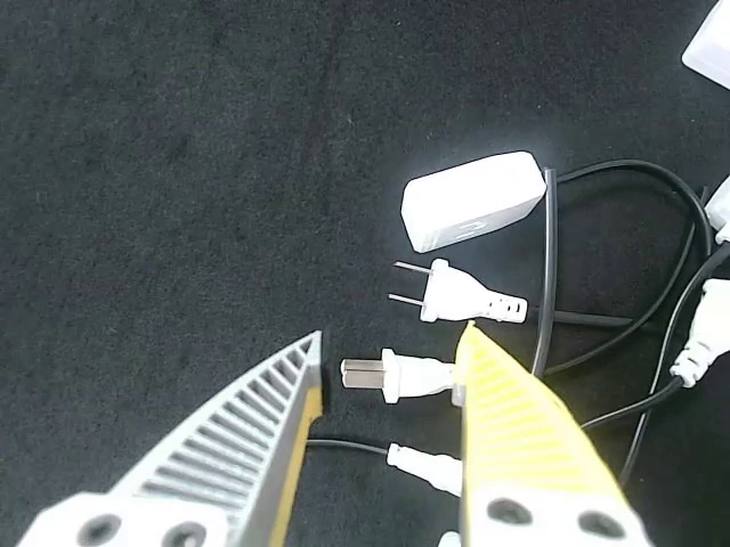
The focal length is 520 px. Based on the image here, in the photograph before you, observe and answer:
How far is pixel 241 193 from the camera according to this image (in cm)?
21.5

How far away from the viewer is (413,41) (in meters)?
0.229

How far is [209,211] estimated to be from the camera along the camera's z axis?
0.213 metres

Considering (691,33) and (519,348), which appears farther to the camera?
(691,33)

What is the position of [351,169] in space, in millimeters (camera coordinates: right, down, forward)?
(0, -41, 216)

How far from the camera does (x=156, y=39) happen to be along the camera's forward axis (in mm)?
231

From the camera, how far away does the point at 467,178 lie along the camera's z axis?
18.6 centimetres

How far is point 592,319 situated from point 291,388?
0.454ft

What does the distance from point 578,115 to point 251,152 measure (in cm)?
13.9

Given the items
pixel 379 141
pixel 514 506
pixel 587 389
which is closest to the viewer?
pixel 514 506

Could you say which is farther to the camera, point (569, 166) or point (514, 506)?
point (569, 166)

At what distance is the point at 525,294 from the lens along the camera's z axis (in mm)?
203

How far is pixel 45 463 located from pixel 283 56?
18.9cm

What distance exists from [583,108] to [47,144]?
22.8 cm

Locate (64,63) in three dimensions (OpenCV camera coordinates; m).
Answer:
(-0.127, -0.090, 0.229)

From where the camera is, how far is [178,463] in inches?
3.37

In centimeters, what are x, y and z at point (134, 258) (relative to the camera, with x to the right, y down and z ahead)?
(-8.8, -0.3, 20.9)

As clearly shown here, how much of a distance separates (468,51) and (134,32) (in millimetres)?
148

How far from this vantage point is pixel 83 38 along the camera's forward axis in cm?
23.2

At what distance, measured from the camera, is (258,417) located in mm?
98

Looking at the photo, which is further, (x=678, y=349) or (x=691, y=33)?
(x=691, y=33)

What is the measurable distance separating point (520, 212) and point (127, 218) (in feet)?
0.514

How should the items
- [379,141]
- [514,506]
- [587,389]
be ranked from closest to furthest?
[514,506]
[587,389]
[379,141]
